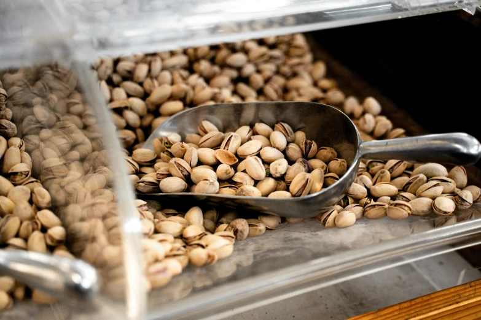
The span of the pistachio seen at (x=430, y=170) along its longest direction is 0.8 in.
